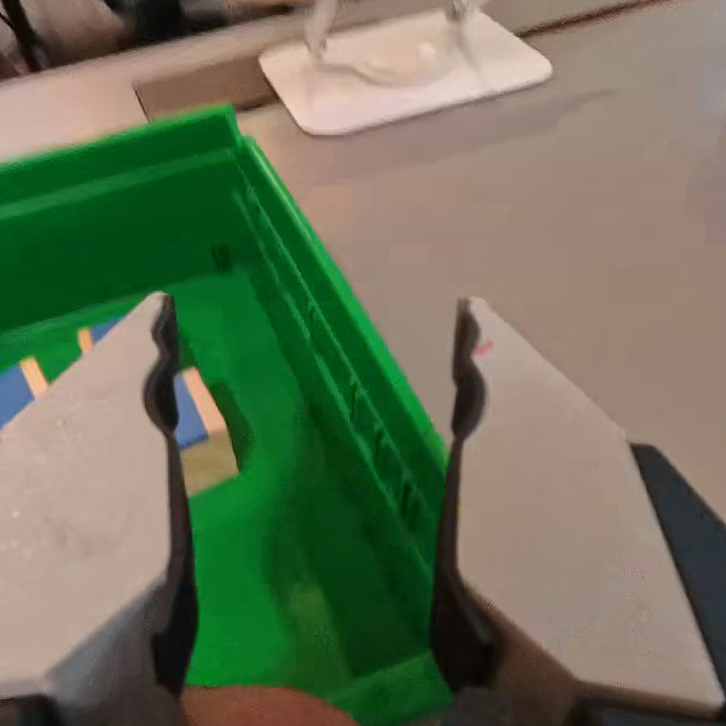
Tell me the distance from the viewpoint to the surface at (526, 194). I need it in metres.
It's roughly 0.445 m from the lens.
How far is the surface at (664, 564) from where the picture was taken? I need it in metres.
It's roughly 0.077 m from the lens.
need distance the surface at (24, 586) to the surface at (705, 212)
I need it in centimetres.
Estimated: 45.5 cm.
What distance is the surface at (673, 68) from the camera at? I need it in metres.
Roughly 0.549 m from the viewpoint.
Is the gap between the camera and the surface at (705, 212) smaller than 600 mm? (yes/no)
yes
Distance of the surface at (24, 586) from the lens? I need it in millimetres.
Roughly 68 mm.
